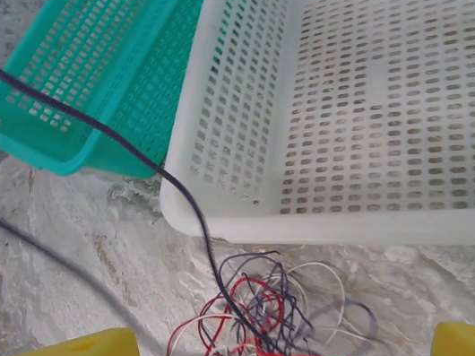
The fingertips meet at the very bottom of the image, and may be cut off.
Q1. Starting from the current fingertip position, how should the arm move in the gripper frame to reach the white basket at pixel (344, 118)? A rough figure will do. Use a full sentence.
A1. Seen from the gripper's frame, the fingertips reach the white basket by moving 6cm right, 1cm up and 26cm forward.

